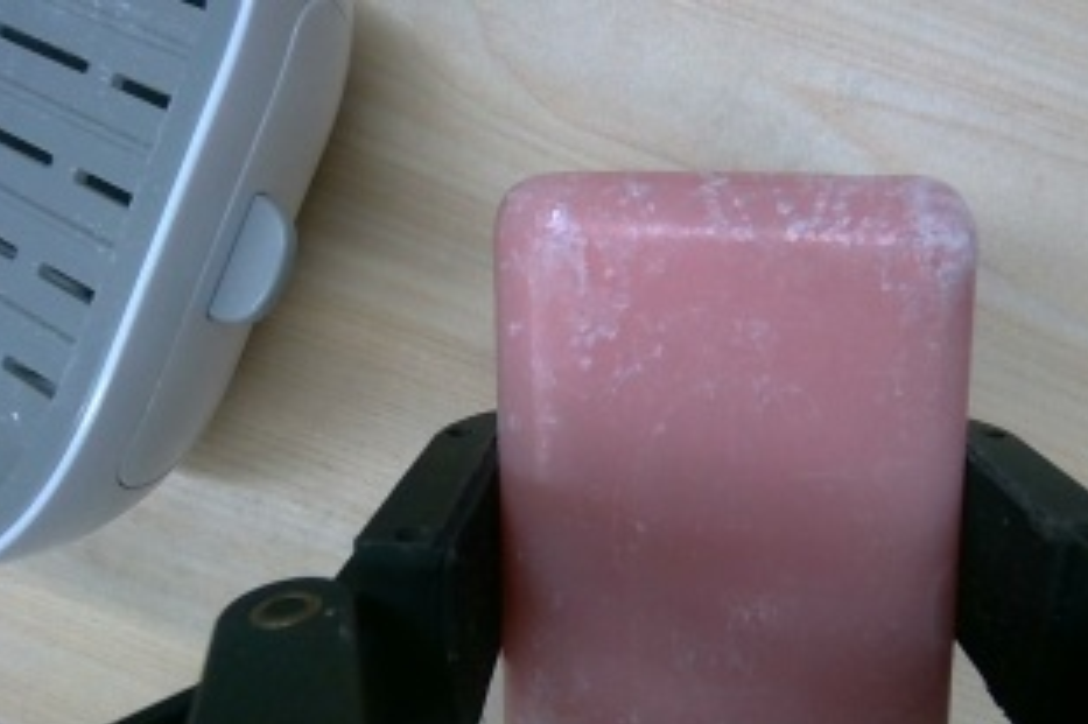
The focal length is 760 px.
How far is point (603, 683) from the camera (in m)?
0.08
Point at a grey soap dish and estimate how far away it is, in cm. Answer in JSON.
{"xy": [120, 120], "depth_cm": 12.3}
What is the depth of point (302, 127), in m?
0.12
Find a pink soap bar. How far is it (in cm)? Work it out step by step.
Position in the image: (739, 306)
Opposite edges: (505, 505), (960, 505)
Apparent size = 960 - 505 = 455 px
Actual size ≈ 4.8 cm
Distance from the camera = focal length · actual size / apparent size = 760 · 4.8 / 455 = 8.0 cm
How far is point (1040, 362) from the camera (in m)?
0.15
